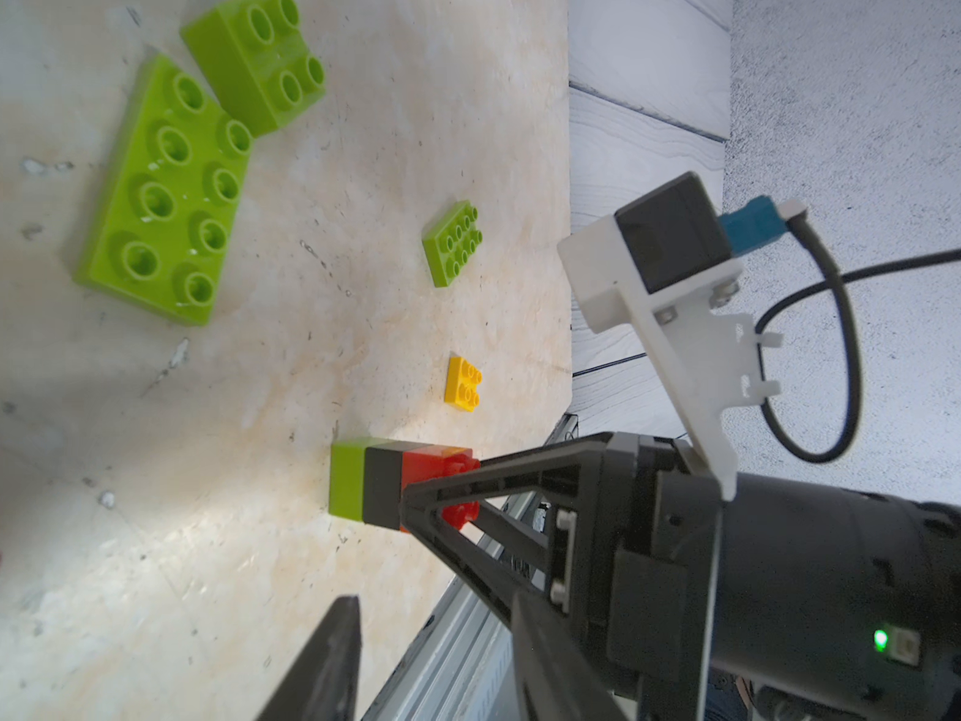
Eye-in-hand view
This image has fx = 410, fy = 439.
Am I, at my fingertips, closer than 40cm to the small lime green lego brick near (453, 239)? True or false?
True.

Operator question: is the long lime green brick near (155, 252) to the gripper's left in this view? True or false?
True.

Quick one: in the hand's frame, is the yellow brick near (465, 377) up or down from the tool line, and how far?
The up/down move of the end effector in its own frame that lines it up with the yellow brick near (465, 377) is 4.6cm down.

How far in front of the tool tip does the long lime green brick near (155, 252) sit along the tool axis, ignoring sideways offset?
It's 4.7cm.

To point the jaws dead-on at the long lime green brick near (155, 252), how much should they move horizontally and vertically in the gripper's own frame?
To center the long lime green brick near (155, 252) on the tool axis, the gripper moves 7.2cm to the left and 6.6cm up.

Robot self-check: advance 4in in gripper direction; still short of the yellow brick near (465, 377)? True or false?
True.

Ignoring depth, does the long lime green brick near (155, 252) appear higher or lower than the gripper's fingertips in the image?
In the image, the long lime green brick near (155, 252) appears higher than the gripper's fingertips.

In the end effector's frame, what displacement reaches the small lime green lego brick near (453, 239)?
The hand-frame displacement from the fingertips to the small lime green lego brick near (453, 239) is 1.6cm to the right, 4.1cm up and 21.2cm forward.

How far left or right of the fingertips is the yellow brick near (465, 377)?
Roughly 2.6cm to the right for the yellow brick near (465, 377).

